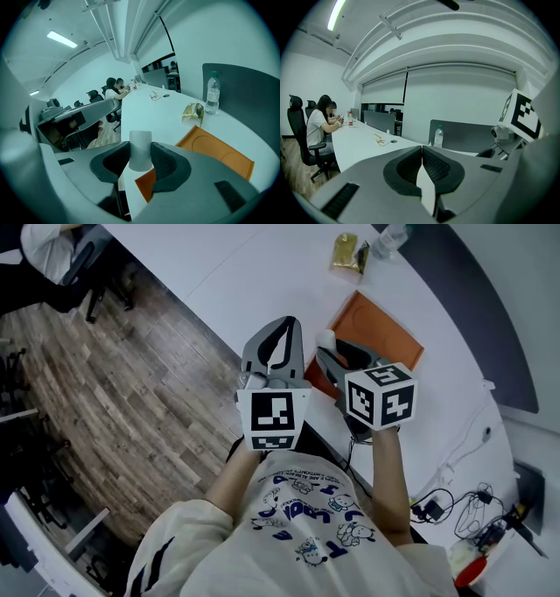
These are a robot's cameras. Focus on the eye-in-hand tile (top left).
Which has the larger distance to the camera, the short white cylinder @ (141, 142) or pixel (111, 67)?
pixel (111, 67)

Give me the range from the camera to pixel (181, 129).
27.9 centimeters

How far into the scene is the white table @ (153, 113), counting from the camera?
46.4 centimeters

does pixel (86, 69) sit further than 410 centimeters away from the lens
no

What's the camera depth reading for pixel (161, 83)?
76.4 centimeters

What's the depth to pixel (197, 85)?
54.1 centimeters

